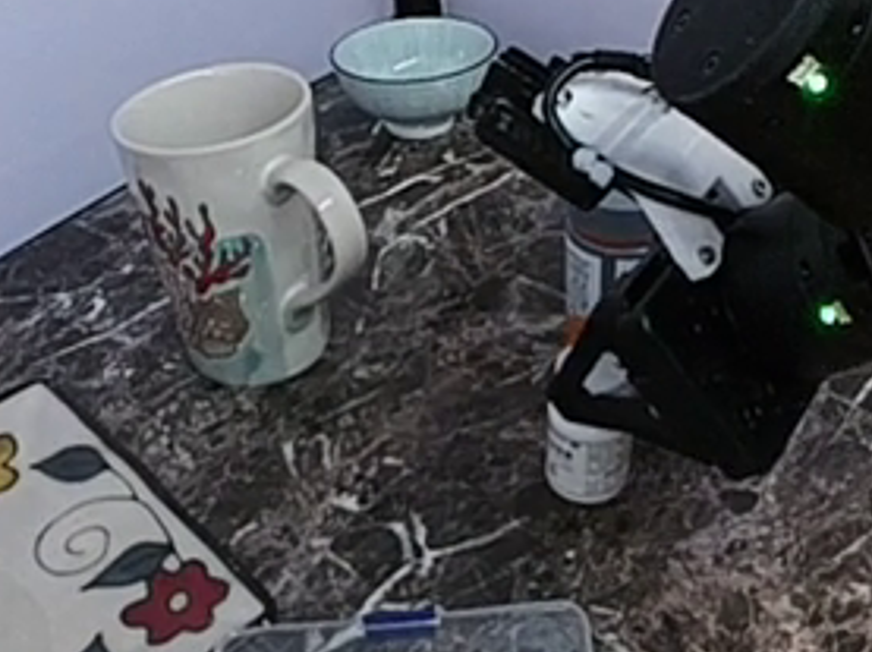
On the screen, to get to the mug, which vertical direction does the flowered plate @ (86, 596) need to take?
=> up
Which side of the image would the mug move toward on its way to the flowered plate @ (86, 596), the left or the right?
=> left
